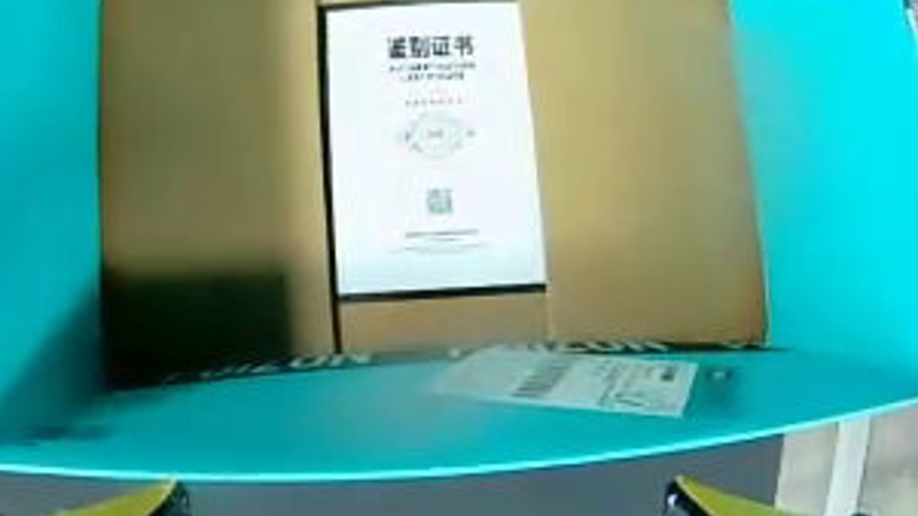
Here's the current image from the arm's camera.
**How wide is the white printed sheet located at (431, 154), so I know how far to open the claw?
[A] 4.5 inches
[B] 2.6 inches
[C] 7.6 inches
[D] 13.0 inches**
[A]

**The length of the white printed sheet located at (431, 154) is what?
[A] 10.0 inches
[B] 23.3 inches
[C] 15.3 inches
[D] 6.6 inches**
[D]

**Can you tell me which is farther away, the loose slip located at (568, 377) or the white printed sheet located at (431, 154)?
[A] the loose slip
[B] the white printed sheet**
[B]

